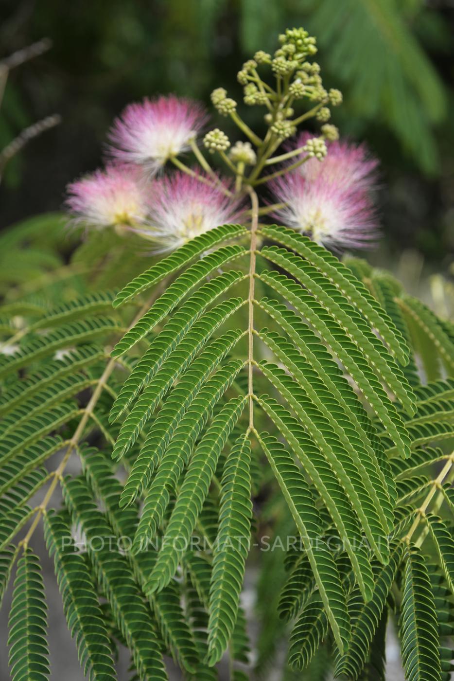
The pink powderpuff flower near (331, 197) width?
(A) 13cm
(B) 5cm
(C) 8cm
(B) 5cm
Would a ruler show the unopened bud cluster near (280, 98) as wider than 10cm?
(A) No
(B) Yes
(A) No
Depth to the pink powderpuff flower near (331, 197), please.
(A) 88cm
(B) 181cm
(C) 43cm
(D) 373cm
(C) 43cm
